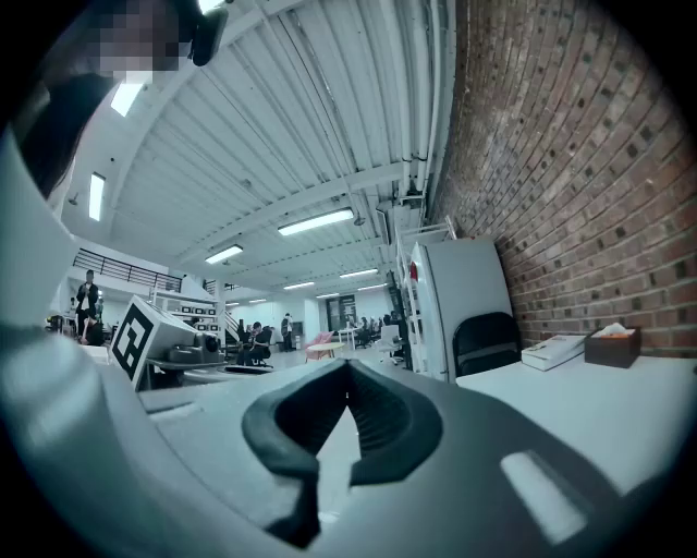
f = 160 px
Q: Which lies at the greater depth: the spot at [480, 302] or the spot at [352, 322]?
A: My answer is the spot at [352, 322].
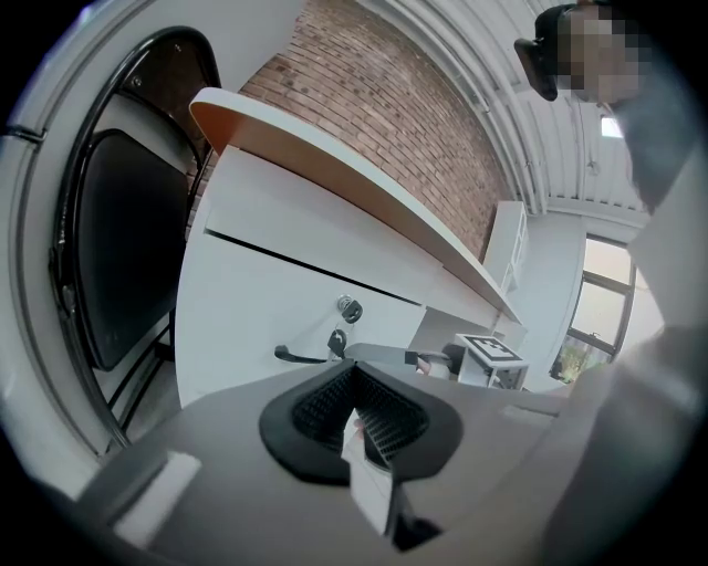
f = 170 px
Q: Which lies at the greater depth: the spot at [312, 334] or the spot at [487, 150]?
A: My answer is the spot at [487, 150].
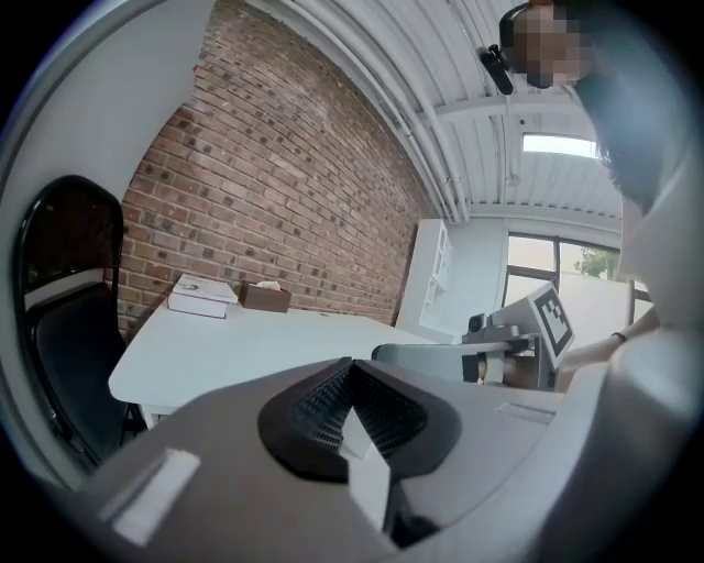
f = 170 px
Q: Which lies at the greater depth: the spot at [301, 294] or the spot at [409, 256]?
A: My answer is the spot at [409, 256].
